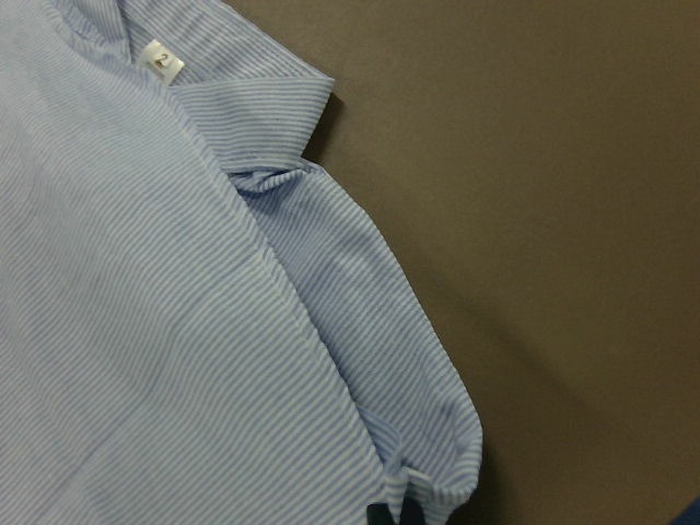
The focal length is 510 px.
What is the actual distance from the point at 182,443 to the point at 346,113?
0.519ft

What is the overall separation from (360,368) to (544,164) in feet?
0.38

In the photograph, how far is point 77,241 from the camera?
0.735 ft

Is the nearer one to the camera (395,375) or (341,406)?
(341,406)

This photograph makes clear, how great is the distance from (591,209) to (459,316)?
2.74 inches

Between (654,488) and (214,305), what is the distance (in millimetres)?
175

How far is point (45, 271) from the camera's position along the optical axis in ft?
0.76

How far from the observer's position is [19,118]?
0.25 m

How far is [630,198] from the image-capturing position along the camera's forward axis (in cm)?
20.6

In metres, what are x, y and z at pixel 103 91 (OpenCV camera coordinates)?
(-0.120, -0.082, 0.245)

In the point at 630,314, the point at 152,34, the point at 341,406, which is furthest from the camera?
the point at 152,34

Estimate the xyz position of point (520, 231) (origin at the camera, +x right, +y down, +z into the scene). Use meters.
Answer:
(0.070, -0.012, 0.211)

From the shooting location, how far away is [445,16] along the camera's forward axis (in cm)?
23.9

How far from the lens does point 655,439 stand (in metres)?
0.19

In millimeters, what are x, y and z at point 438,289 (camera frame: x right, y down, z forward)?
(36, 12, 212)

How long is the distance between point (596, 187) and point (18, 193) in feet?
0.87

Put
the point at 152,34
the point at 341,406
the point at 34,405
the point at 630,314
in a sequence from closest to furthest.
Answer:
the point at 341,406
the point at 630,314
the point at 34,405
the point at 152,34

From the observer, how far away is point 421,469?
0.19m

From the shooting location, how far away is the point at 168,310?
0.20 metres

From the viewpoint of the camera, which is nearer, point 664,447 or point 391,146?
point 664,447

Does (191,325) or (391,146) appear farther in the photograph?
(391,146)

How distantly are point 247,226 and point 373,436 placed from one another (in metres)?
0.09

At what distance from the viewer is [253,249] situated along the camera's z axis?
197 millimetres
